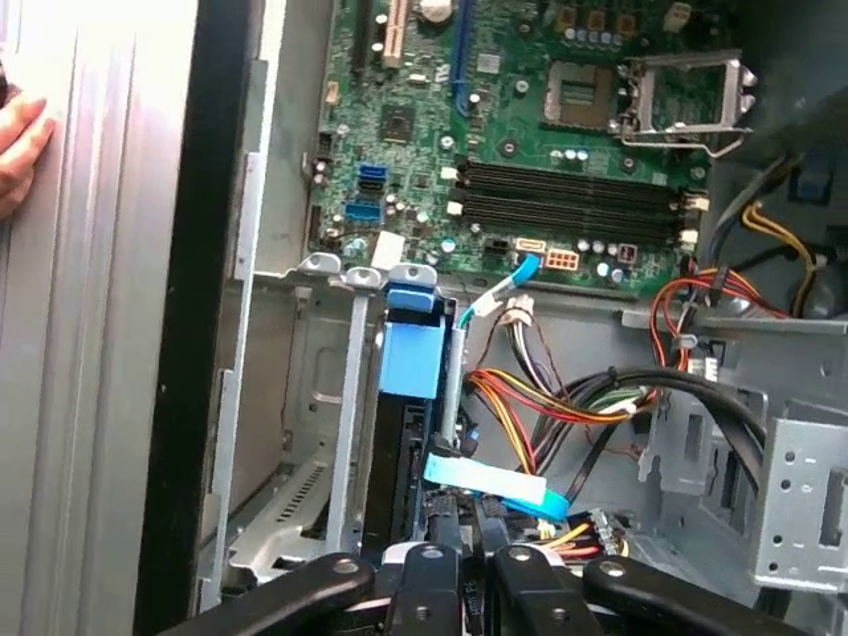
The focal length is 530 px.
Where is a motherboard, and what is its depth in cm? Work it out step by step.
Location: (475, 151)
Endpoints: (322, 111), (709, 151)
Apparent span = √((709 - 322)² + (151 - 111)²) = 389 px
Real span ≈ 24.5 cm
Distance from the camera = focal length · real span / apparent span = 530 · 24.5 / 389 = 33.4 cm
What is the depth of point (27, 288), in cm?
35.9
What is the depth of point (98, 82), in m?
0.355
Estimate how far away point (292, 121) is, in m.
0.284
